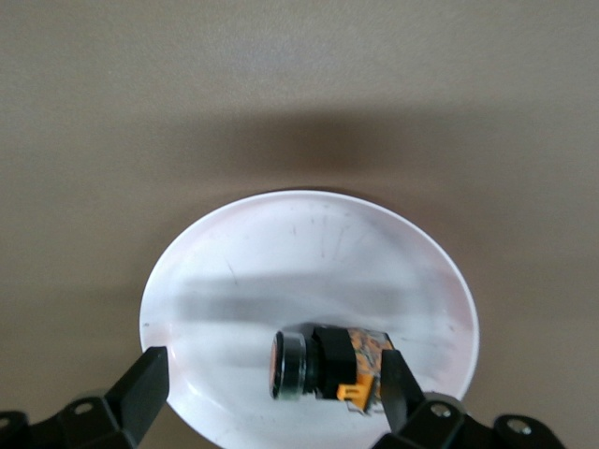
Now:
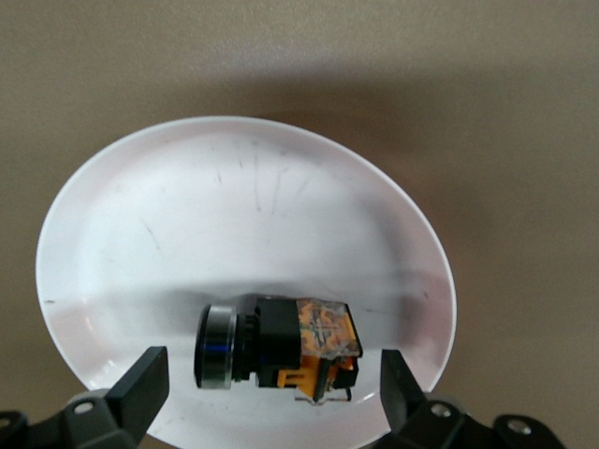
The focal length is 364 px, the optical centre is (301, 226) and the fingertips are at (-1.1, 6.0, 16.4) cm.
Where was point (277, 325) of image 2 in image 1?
[336, 350]
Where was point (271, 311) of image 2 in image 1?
[330, 338]
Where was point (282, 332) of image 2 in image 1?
[341, 355]
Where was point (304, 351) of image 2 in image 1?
[360, 370]
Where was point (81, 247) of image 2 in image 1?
[176, 281]
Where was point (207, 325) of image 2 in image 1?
[284, 348]
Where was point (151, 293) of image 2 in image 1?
[225, 320]
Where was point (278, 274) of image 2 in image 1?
[334, 307]
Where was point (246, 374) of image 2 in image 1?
[312, 389]
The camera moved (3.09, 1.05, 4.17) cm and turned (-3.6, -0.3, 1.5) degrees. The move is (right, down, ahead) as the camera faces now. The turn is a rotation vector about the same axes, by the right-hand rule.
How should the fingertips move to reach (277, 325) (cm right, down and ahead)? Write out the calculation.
Match in image 1: (336, 350)
Lens distortion: small
Without the rotation = (336, 350) rotated by (3.6, 0.3, -1.5) degrees = (340, 324)
Disparity in x = 340 - 277 = 63 px
Pixels from centre = 340 - 301 = 39 px
Depth = (focal length * move right - pixels from centre * move ahead) / disparity = (364 * 3.09 - 39 * 4.17) / 63 = (1124.76 - 162.63) / 63 = 962.13 / 63 = 15.3 cm
Right of the camera = (x - centre x) * depth / focal length = (277 - 301) * 15.3 / 364 = -1.0 cm
Down from the camera = (y - centre y) * depth / focal length = (325 - 226) * 15.3 / 364 = 4.2 cm
Offset = (right, down, depth) - fingertips = (-1.0, 4.2, 15.3) - (-1.1, 6.0, 16.4) = (0.1, -1.8, -1.1) cm
Between the fingers? no
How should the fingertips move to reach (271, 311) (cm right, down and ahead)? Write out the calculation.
Match in image 1: (330, 338)
Lens distortion: small
Without the rotation = (330, 338) rotated by (3.6, 0.3, -1.5) degrees = (334, 313)
Disparity in x = 334 - 271 = 63 px
Pixels from centre = 334 - 301 = 33 px
Depth = (focal length * move right - pixels from centre * move ahead) / disparity = (364 * 3.09 - 33 * 4.17) / 63 = (1124.76 - 137.61) / 63 = 987.15 / 63 = 15.7 cm
Right of the camera = (x - centre x) * depth / focal length = (271 - 301) * 15.7 / 364 = -1.3 cm
Down from the camera = (y - centre y) * depth / focal length = (311 - 226) * 15.7 / 364 = 3.7 cm
Offset = (right, down, depth) - fingertips = (-1.3, 3.7, 15.7) - (-1.1, 6.0, 16.4) = (-0.2, -2.3, -0.7) cm
Between the fingers? no
